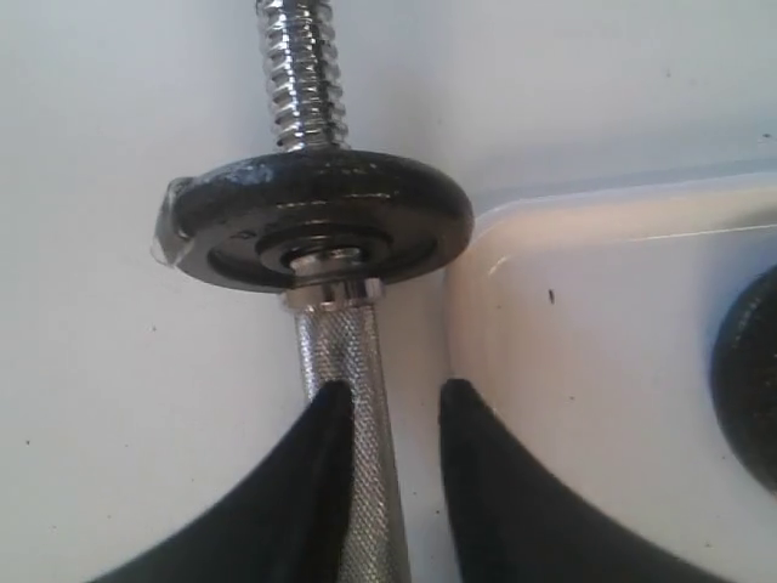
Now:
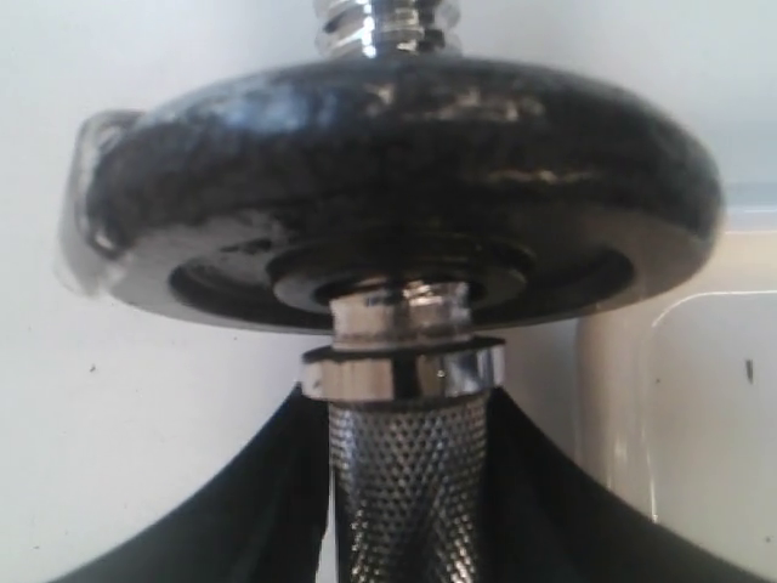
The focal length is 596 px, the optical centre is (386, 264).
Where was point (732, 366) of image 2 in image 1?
[540, 294]
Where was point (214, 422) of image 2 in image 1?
[229, 353]
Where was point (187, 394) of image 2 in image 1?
[212, 337]
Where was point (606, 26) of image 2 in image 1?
[454, 94]
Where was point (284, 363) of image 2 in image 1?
[271, 314]
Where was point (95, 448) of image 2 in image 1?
[156, 376]
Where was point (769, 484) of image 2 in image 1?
[564, 363]
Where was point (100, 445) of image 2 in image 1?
[159, 373]
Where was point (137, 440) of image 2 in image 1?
[182, 368]
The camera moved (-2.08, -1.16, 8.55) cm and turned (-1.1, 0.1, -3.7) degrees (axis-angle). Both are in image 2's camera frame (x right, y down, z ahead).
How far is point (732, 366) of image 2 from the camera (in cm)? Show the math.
Match in image 1: (540, 294)
Lens distortion: small
Corrected for the turn = (540, 294) rotated by (1.1, -0.1, 3.7) degrees = (537, 292)
Parallax in x = 537 - 732 = -195 px
Pixels from centre = 537 - 386 = 151 px
Depth = (focal length · move right - pixels from centre · move ahead) / parallax = (596 · (-2.08) - 151 · 8.55) / (-195) = (-1239.68 - 1291.05) / (-195) = -2530.73 / (-195) = 13.0 cm
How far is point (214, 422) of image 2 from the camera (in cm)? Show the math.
Match in image 1: (229, 353)
Lens distortion: small
Corrected for the turn = (229, 353) rotated by (1.1, -0.1, 3.7) degrees = (223, 331)
Parallax in y = 331 - 422 = -91 px
Pixels from centre = 331 - 264 = 67 px
Depth = (focal length · move down - pixels from centre · move ahead) / parallax = (596 · (-1.16) - 67 · 8.55) / (-91) = (-691.36 - 572.85) / (-91) = -1264.21 / (-91) = 13.9 cm
